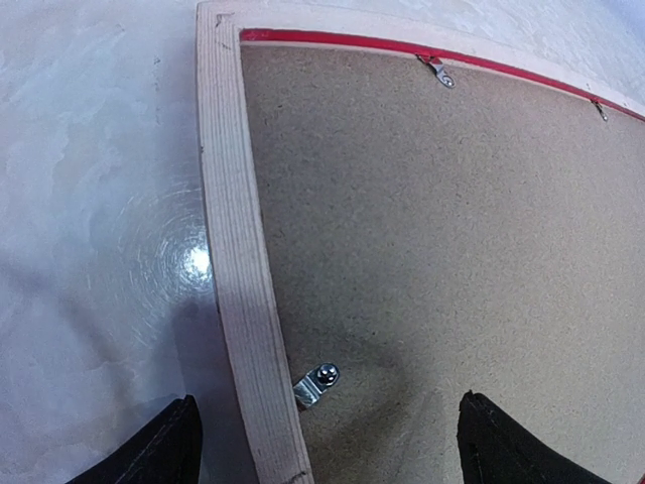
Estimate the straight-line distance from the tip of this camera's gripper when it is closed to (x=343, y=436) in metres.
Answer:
0.01

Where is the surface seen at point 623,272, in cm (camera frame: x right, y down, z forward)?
(18.9, 1.9, 16.8)

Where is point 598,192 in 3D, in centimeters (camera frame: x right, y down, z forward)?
(16.7, -3.1, 17.0)

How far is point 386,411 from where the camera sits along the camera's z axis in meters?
0.11

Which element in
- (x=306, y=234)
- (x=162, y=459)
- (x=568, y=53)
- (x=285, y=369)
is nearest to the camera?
(x=162, y=459)

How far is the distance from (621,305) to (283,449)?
20.9cm

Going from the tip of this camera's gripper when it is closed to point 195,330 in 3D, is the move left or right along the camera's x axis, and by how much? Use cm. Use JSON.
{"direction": "left", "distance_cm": 4.1}

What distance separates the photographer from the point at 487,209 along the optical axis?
135 millimetres

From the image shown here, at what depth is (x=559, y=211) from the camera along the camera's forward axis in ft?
0.50

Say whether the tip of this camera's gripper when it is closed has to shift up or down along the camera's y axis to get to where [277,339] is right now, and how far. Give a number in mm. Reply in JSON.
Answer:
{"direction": "up", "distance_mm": 25}

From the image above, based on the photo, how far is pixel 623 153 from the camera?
19.7 cm

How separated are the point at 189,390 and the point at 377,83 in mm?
130

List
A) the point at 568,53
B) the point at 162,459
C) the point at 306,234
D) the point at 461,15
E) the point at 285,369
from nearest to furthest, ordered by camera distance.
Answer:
1. the point at 162,459
2. the point at 285,369
3. the point at 306,234
4. the point at 461,15
5. the point at 568,53

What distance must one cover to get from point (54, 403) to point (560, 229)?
0.22 meters

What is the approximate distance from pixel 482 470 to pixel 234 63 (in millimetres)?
143

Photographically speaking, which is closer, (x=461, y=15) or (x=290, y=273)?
(x=290, y=273)

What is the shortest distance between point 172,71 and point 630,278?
27.7cm

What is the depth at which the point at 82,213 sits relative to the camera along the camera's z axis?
0.10 metres

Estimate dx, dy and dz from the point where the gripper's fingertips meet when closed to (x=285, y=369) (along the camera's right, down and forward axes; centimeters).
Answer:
(-1.1, -1.7, -0.4)

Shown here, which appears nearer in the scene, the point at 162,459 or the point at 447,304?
the point at 162,459

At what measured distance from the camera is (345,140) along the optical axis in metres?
0.12

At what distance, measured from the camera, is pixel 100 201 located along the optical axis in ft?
0.33

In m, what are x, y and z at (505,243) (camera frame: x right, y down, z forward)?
(0.075, 0.000, 0.134)

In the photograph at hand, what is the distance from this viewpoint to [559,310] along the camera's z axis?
139mm

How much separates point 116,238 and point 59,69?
76mm

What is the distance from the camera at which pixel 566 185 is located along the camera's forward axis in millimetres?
159

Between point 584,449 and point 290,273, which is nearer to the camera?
point 290,273
